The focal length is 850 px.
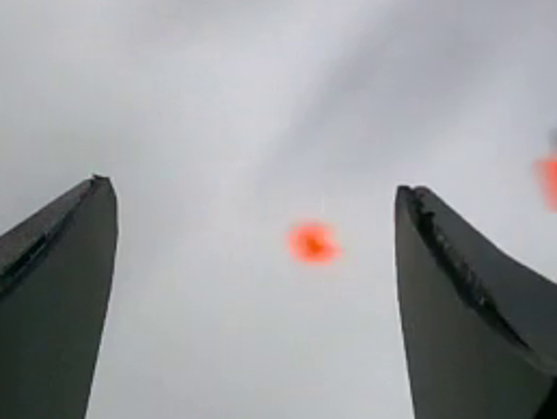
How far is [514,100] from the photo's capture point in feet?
2.011

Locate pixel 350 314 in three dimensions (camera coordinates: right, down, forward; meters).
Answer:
(0.041, 0.058, 0.488)

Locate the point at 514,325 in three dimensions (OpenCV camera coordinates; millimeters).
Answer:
(24, 12, 87)

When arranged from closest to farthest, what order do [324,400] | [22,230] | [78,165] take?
[22,230] < [78,165] < [324,400]

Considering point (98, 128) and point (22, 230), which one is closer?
point (22, 230)

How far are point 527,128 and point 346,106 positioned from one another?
0.186 metres

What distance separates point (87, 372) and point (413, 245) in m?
0.054

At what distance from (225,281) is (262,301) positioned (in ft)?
0.085

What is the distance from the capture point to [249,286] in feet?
1.459

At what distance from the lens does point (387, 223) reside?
0.515 meters

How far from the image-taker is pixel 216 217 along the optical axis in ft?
1.426

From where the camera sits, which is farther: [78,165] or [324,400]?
[324,400]

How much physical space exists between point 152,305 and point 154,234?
3.3 cm

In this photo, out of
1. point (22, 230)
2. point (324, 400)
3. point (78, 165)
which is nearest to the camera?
point (22, 230)

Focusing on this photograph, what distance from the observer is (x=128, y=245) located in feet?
1.315

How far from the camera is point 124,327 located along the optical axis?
39.7 cm

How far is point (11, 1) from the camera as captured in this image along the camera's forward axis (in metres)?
0.372

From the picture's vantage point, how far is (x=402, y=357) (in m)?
0.513

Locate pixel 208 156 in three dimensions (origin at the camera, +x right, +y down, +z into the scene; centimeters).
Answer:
(-3.6, -2.8, 43.3)

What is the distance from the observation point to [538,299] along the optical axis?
0.310 feet

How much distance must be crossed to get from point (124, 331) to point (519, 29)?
1.278 feet

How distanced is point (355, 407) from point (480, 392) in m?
0.406
